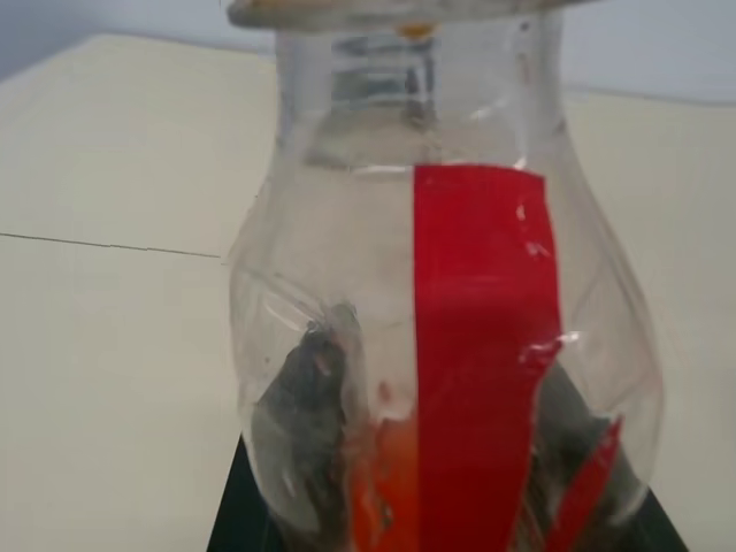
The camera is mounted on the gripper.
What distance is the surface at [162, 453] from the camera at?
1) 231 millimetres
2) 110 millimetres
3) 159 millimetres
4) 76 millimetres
3
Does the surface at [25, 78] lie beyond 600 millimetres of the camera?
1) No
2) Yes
1
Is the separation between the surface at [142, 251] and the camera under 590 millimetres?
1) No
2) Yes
2
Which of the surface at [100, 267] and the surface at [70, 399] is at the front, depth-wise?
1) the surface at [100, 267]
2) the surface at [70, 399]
2
